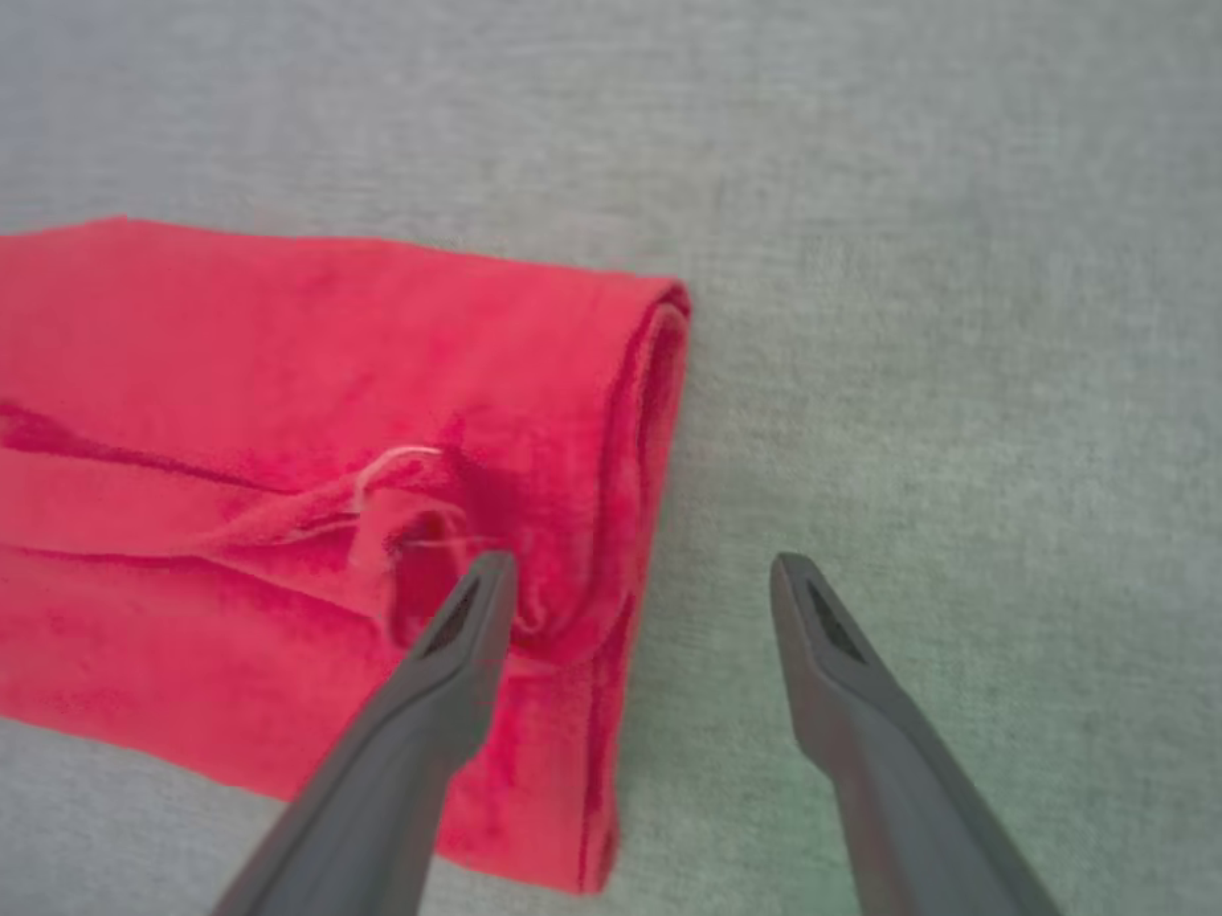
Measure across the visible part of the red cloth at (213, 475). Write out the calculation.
Actual size ≈ 12.7 cm
Edges: (173, 761), (247, 237)
Apparent size = sqrt((247 - 173)^2 + (761 - 237)^2) = 529 px
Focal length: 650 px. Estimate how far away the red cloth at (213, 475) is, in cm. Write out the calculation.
Distance = focal length * actual size / apparent size = 650 * 12.7 / 529 = 15.6 cm
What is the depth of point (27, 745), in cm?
17.0
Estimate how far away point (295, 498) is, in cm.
13.5
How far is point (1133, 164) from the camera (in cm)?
14.1
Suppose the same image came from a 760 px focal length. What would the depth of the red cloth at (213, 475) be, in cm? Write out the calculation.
Distance = focal length * actual size / apparent size = 760 * 12.7 / 529 = 18.2 cm
